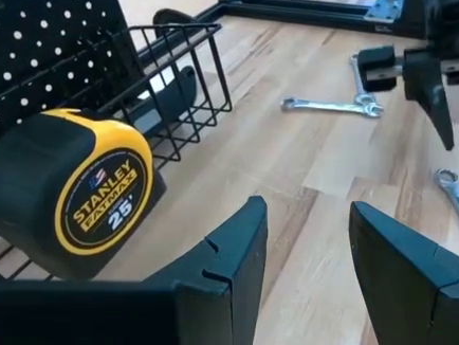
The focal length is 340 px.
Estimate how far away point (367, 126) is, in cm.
39.3
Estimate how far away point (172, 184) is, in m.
0.340
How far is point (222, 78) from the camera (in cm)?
35.7
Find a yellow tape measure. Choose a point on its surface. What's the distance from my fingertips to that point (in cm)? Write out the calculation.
Where the fingertips would meet: pixel (309, 217), depth ≈ 11.0 cm
Yellow tape measure: pixel (94, 193), depth ≈ 17.1 cm
Forward = object depth − fingertip depth = 17.1 − 11.0 = 6.1 cm
Right of the fingertips ≈ -10.2 cm
Down from the fingertips ≈ -0.1 cm
Distance = √(forward² + right² + down²) = √(6.1² + (-10.2)² + (-0.1)²) = 11.9 cm
